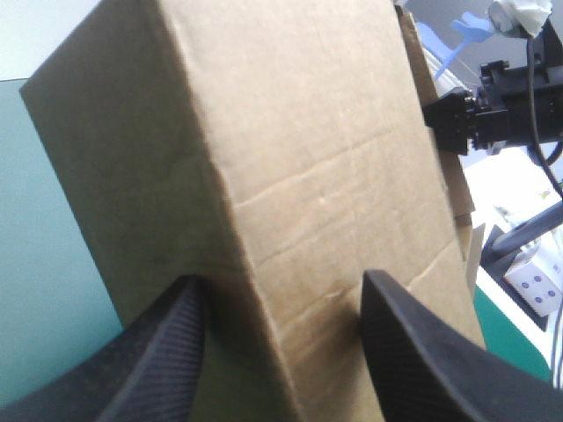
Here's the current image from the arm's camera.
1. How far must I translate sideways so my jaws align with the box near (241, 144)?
1.0 cm to the left.
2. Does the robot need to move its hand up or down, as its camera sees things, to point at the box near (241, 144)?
Up.
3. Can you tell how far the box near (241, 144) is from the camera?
10.5 cm.
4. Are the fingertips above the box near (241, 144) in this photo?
No.
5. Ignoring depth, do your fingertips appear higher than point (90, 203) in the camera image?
No.
